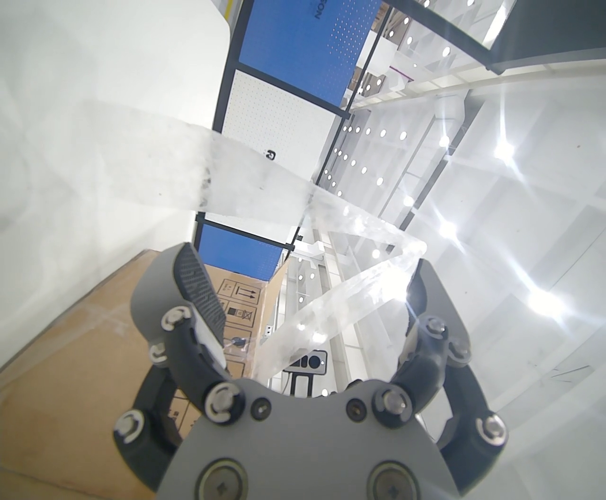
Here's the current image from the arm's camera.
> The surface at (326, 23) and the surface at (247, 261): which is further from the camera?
surface at (247, 261)
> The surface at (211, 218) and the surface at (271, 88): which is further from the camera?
surface at (211, 218)
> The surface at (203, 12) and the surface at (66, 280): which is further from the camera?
surface at (203, 12)
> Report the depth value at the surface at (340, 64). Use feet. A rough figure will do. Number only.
6
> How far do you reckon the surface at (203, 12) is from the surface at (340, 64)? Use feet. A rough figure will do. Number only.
7
